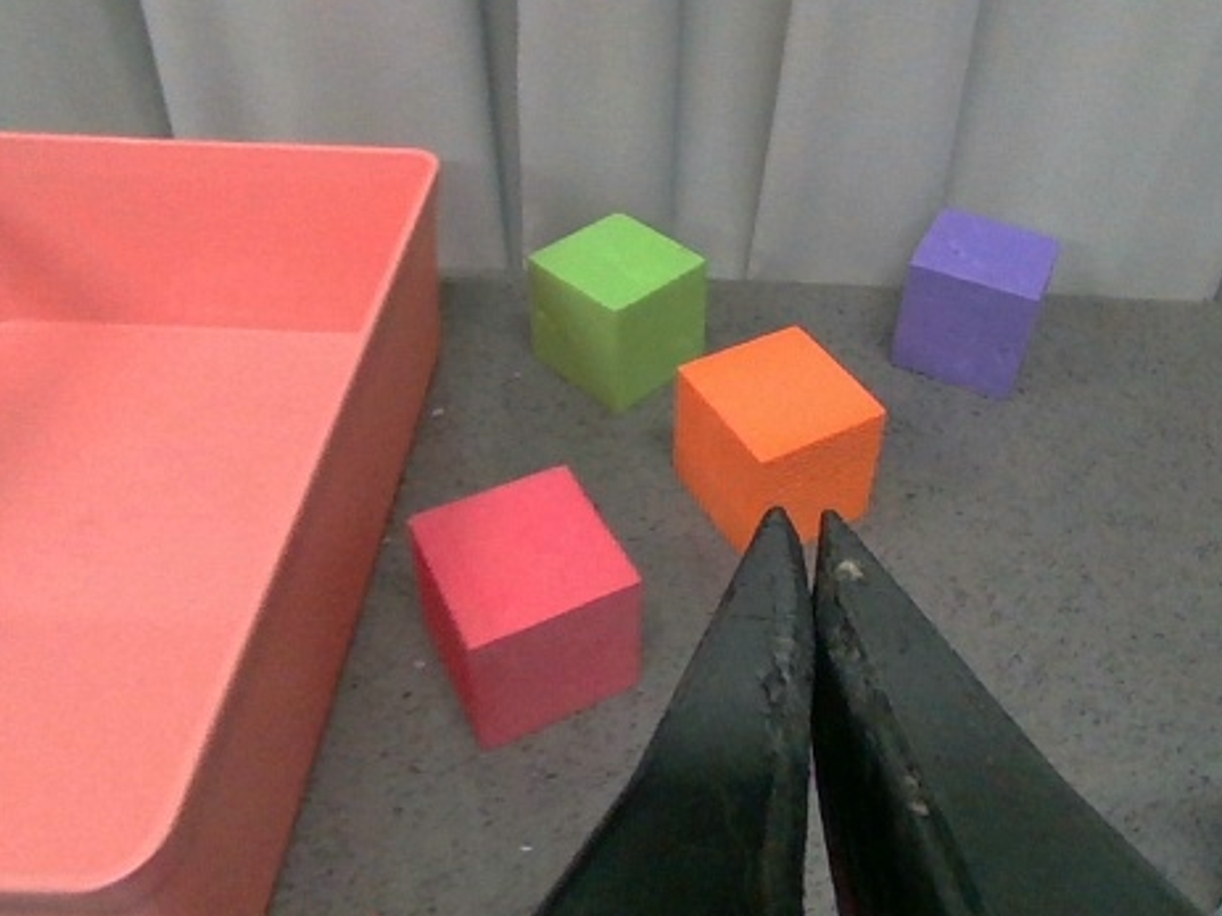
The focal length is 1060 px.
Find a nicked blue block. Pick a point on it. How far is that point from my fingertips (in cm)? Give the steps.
Where the fingertips would meet: pixel (796, 549), depth ≈ 10.2 cm
Nicked blue block: pixel (983, 270), depth ≈ 49.0 cm
Forward = object depth − fingertip depth = 49.0 − 10.2 = 38.8 cm
Right of the fingertips ≈ 12.6 cm
Down from the fingertips ≈ -5.9 cm
Straight-line distance = √(forward² + right² + down²) = √(38.8² + 12.6² + (-5.9)²) = 41.2 cm
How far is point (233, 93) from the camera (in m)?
0.536
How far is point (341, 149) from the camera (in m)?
0.472
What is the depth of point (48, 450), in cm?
45.8
